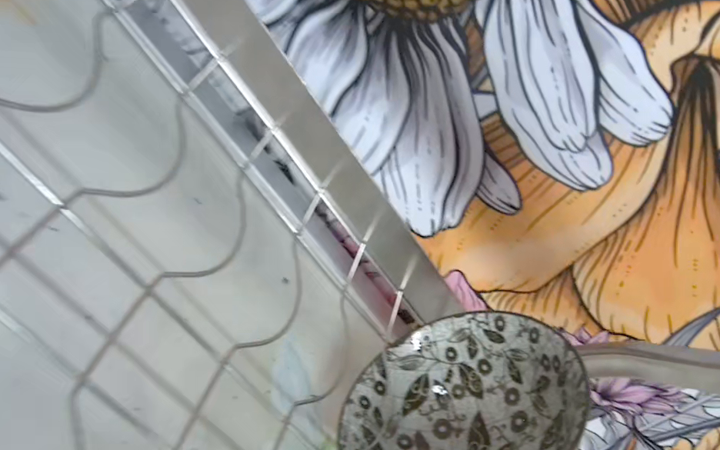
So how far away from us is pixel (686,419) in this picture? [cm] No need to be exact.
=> ~39 cm.
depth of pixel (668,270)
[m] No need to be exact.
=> ~0.33 m.
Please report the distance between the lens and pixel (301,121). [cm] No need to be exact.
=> ~29 cm.
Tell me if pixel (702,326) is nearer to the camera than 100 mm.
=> No.
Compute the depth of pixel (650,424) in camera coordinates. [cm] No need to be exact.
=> ~41 cm.
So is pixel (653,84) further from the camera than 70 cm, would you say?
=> No.
